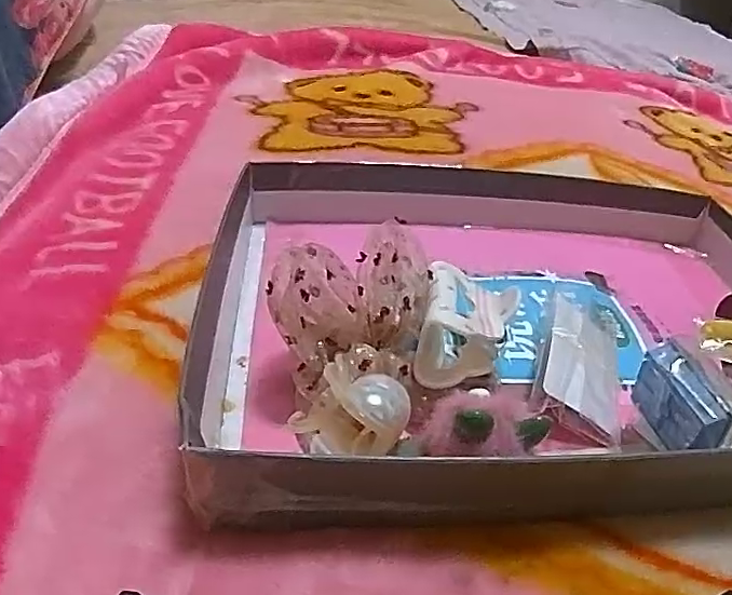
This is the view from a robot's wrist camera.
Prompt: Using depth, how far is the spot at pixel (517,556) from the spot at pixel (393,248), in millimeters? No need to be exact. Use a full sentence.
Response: The real-world distance between the spot at pixel (517,556) and the spot at pixel (393,248) is approximately 145 millimetres.

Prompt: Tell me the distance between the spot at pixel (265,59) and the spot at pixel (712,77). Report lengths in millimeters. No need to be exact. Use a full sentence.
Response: The straight-line distance between the spot at pixel (265,59) and the spot at pixel (712,77) is 653 millimetres.

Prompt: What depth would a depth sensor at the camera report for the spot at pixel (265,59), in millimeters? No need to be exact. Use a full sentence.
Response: The estimated depth of the spot at pixel (265,59) from the camera is 651 millimetres.

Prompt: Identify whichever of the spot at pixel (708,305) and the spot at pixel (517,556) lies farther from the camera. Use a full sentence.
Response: Of the spot at pixel (708,305) and the spot at pixel (517,556), the one with the larger depth is the spot at pixel (708,305).

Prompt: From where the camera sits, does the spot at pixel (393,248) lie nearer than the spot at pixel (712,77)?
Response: Yes

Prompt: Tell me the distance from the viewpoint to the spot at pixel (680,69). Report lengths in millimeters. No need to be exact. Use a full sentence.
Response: The scene depth at the spot at pixel (680,69) is 862 millimetres.

